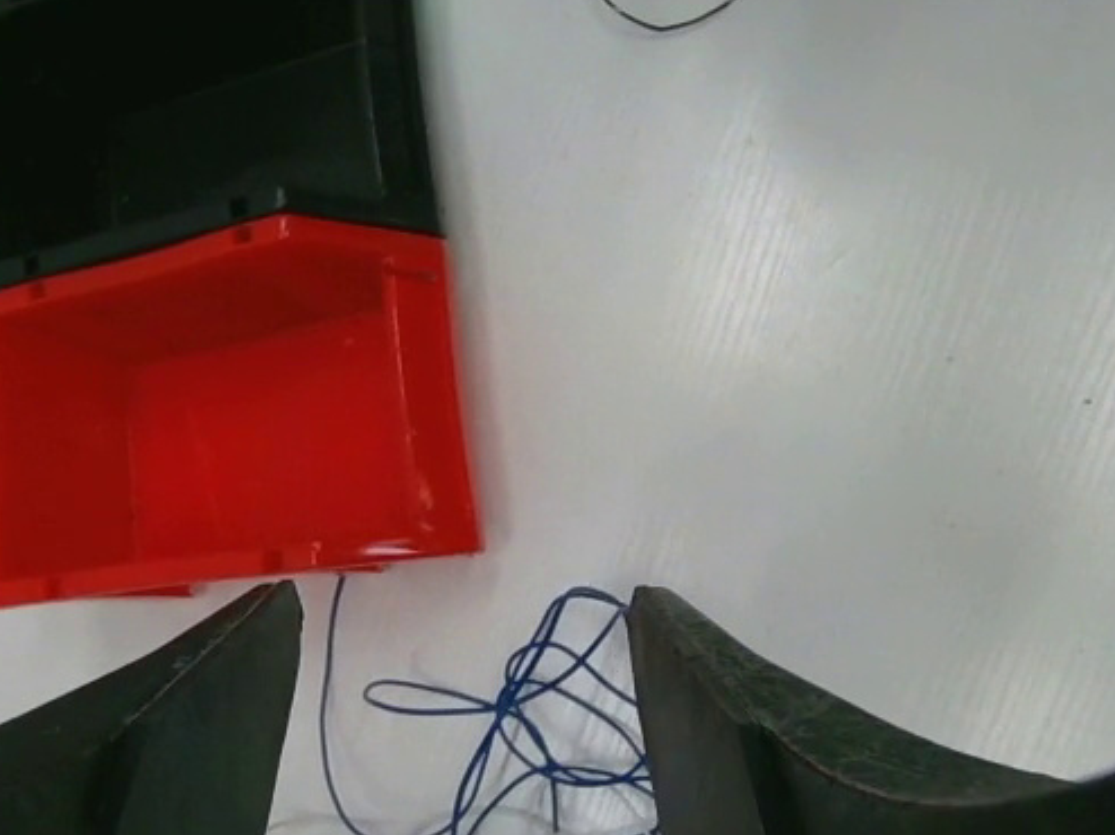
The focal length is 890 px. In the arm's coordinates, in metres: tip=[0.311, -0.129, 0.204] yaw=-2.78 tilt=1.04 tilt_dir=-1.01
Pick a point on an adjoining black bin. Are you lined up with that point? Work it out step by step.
Adjoining black bin: at (156, 98)
Going straight down, the gripper lands at: (645, 606)
Gap right in the picture ≈ -0.211 m
Gap up in the picture ≈ 0.231 m
Picture right, in the arm's axes = (cos(yaw), sin(yaw)) = (cos(-2.78), sin(-2.78)) = (-0.935, -0.354)
Picture up, in the arm's axes = (-sin(yaw), cos(yaw)) = (0.354, -0.935)
Move = gap right × picture right + gap up × picture up = -0.211 × (-0.935, -0.354) + 0.231 × (0.354, -0.935) = (0.279, -0.141) m
New position = tip + move = (0.311, -0.129) + (0.279, -0.141) = (0.590, -0.270) m
Distance to move = √(0.279² + (-0.141)²) = 0.313 m
Lined up (within 0.02 m)? 0.313 ≥ 0.02, so no
